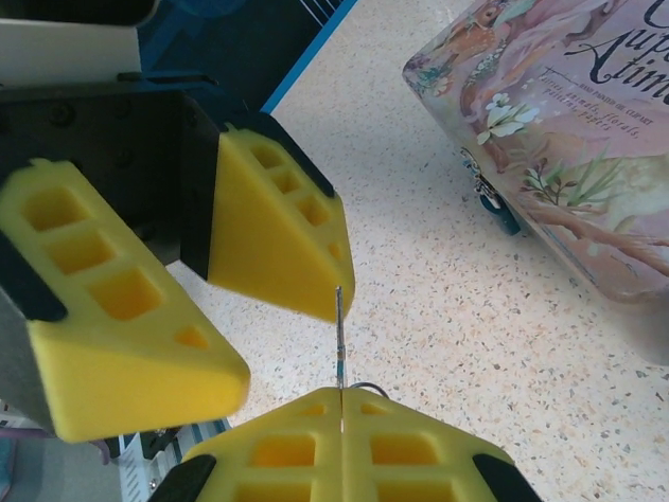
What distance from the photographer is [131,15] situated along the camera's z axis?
11.2 cm

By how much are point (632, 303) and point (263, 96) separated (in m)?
0.72

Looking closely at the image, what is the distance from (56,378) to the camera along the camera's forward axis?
7.1 centimetres

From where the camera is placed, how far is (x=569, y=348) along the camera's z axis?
22.6 centimetres

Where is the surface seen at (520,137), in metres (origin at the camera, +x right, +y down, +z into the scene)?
(0.095, -0.058, 0.211)

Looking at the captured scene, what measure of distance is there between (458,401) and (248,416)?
197 millimetres

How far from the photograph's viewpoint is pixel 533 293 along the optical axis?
10.00 inches

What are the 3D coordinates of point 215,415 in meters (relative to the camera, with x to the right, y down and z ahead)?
(-0.024, 0.033, 0.084)

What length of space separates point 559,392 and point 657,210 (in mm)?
113

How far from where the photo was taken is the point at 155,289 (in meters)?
0.08

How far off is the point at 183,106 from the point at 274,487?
11.3cm

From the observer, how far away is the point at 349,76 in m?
0.56

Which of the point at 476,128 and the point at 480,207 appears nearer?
the point at 476,128

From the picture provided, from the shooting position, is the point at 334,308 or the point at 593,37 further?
the point at 593,37

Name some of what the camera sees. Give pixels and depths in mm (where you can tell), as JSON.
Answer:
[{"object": "pink tin", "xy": [568, 113], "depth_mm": 199}, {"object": "small teal padlock", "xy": [500, 209]}]

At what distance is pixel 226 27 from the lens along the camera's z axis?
68.4 centimetres

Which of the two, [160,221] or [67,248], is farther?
[160,221]

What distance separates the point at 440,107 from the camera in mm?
264
